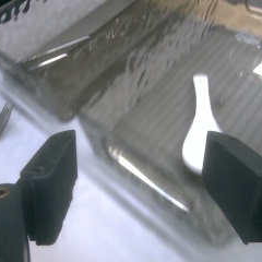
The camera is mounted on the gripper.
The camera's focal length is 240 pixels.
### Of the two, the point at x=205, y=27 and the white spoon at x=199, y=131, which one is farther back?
Comparing the point at x=205, y=27 with the white spoon at x=199, y=131, the object at greater depth is the point at x=205, y=27.

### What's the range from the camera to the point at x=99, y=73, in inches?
The z-distance from the camera to the point at x=99, y=73 is 10.6 inches.

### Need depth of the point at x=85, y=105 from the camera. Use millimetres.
Relative to the camera, the point at x=85, y=105 sits at a depth of 281 millimetres.

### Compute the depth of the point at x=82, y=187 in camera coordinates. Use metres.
In camera coordinates, the point at x=82, y=187 has a depth of 0.229 metres.

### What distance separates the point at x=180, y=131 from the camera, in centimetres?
The depth of the point at x=180, y=131 is 25.0 centimetres.

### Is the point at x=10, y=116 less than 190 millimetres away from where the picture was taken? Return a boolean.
false

